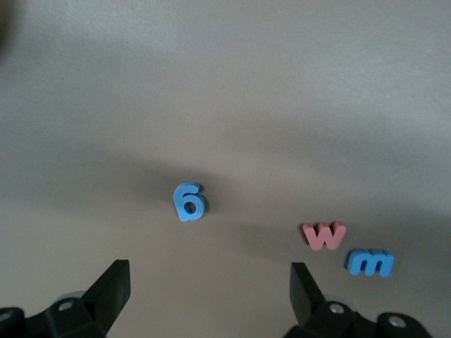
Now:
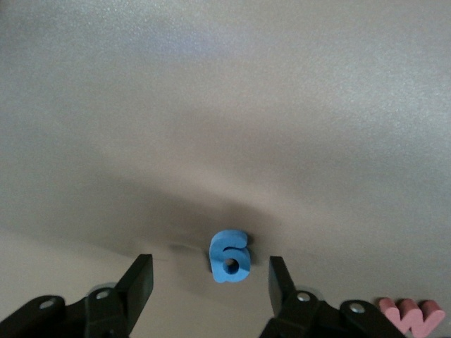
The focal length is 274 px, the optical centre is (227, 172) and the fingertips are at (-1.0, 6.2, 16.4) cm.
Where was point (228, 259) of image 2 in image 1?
[187, 202]
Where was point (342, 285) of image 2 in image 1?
[273, 216]
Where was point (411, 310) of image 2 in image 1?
[323, 228]
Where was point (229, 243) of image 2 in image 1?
[186, 190]
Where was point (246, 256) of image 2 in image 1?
[200, 199]
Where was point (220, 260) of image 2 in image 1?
[182, 204]
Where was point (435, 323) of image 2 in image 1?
[341, 236]
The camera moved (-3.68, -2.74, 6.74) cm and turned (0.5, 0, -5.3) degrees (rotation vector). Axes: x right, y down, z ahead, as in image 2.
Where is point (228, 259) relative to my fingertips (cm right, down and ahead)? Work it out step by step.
Match in image 1: (187, 202)
Lens distortion: small
Without the rotation = (187, 202) rotated by (-0.5, 0, 5.3) degrees = (184, 201)
Shift in y = 201 - 259 = -58 px
Pixels from centre = 201 - 172 = 29 px
Depth = (focal length × move down - pixels from centre × move ahead) / shift = (274 × (-2.74) - 29 × 6.74) / (-58) = (-750.76 - 195.46) / (-58) = -946.22 / (-58) = 16.3 cm
Right of the camera = (x - centre x) × depth / focal length = (228 - 227) × 16.3 / 274 = 0.1 cm
Down from the camera = (y - centre y) × depth / focal length = (259 - 172) × 16.3 / 274 = 5.2 cm
Offset = (right, down, depth) - fingertips = (0.1, 5.2, 16.3) - (-1.0, 6.2, 16.4) = (1.1, -1.0, -0.1) cm
Between the fingers? maybe
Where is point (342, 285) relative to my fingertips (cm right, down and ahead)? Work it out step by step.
Match in image 1: (273, 216)
Lens distortion: small
Without the rotation = (273, 216) rotated by (-0.5, 0, 5.3) degrees = (269, 223)
Shift in x = 269 - 342 = -73 px
Pixels from centre = 269 - 227 = 42 px
Depth = (focal length × move right - pixels from centre × move ahead) / shift = (274 × (-3.68) - 42 × 6.74) / (-73) = (-1008.32 - 283.08) / (-73) = -1291.4 / (-73) = 17.7 cm
Right of the camera = (x - centre x) × depth / focal length = (342 - 227) × 17.7 / 274 = 7.4 cm
Down from the camera = (y - centre y) × depth / focal length = (285 - 172) × 17.7 / 274 = 7.3 cm
Offset = (right, down, depth) - fingertips = (7.4, 7.3, 17.7) - (-1.0, 6.2, 16.4) = (8.4, 1.1, 1.3) cm
Between the fingers? no
